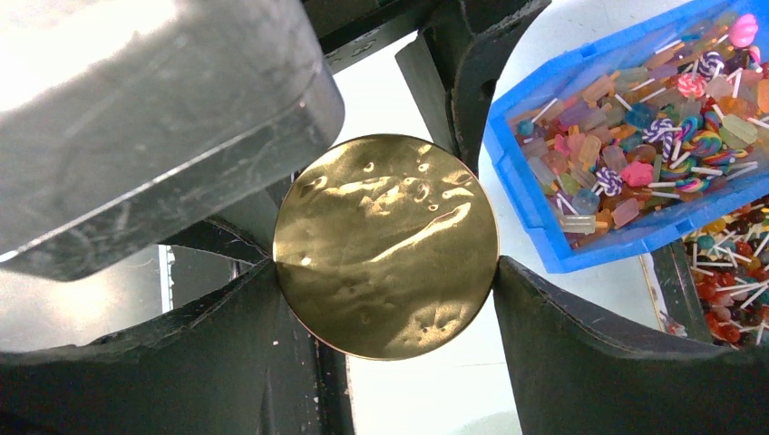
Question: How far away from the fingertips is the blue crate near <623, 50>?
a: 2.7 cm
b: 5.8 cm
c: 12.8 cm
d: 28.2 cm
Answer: d

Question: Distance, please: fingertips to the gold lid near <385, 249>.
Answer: 1.4 cm

